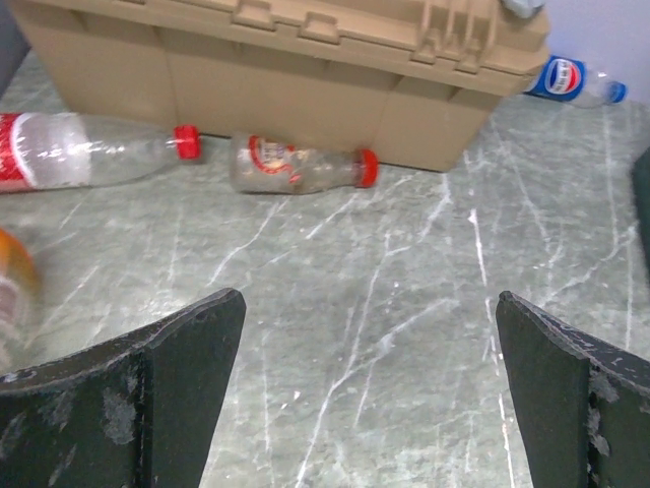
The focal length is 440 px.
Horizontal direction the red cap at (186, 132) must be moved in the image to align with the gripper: right.
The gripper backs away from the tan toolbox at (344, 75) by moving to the right.
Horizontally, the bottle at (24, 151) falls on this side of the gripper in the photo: left
